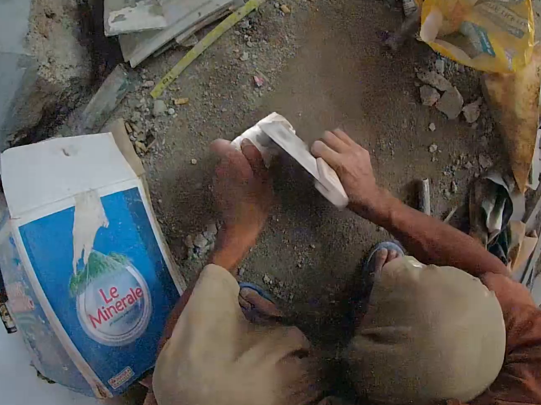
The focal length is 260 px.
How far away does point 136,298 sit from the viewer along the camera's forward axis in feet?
1.188

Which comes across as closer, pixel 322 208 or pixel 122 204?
pixel 122 204

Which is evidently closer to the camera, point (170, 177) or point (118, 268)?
point (118, 268)

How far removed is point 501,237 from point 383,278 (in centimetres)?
44.2

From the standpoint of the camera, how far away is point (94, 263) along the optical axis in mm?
316

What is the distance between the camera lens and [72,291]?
27.1cm

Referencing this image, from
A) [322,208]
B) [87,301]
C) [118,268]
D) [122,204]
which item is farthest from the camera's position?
[322,208]

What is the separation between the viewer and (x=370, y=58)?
0.400m

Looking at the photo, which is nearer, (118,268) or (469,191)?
(118,268)

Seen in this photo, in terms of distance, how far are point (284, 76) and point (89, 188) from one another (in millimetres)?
389

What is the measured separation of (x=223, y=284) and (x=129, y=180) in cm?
29.4

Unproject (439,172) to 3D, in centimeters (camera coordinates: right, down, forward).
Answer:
(34.0, -5.8, 43.4)

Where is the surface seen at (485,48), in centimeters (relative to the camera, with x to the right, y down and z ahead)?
(36.8, -26.4, 26.0)

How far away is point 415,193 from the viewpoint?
0.445 meters

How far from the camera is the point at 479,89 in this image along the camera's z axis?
36.8cm

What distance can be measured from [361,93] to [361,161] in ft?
0.533

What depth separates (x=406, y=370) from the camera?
155 millimetres

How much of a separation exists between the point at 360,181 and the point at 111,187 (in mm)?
405

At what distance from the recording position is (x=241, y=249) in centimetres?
33.5

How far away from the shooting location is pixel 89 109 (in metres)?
0.427

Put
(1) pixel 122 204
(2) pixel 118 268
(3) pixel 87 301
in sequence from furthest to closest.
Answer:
(1) pixel 122 204, (2) pixel 118 268, (3) pixel 87 301

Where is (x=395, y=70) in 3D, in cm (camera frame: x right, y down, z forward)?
(23.6, -25.1, 39.8)

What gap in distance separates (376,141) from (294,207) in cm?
20.1
